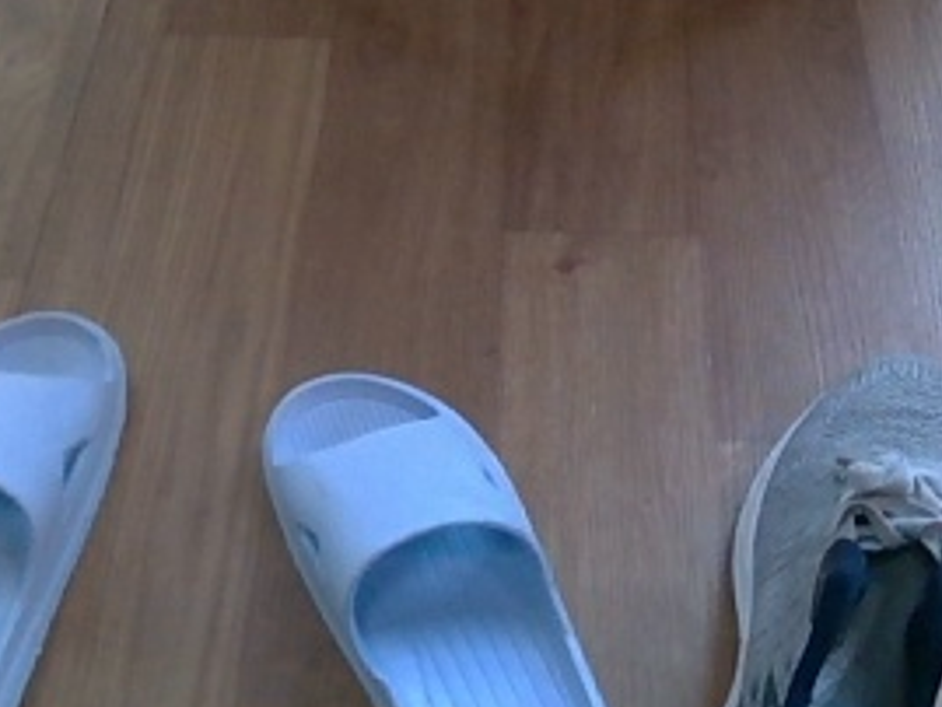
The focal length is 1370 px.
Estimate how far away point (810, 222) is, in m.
0.760
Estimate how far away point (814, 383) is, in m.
0.681
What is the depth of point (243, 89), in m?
0.815
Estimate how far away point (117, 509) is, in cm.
64.0
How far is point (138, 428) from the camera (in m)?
0.667
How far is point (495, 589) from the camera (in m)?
0.603
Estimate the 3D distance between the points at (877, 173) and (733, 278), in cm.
11.8
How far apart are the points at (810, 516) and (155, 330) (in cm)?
34.3
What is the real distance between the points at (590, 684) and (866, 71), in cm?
44.2
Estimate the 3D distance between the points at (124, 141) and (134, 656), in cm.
31.4
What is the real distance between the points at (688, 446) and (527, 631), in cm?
13.6
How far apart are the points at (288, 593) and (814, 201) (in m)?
0.363
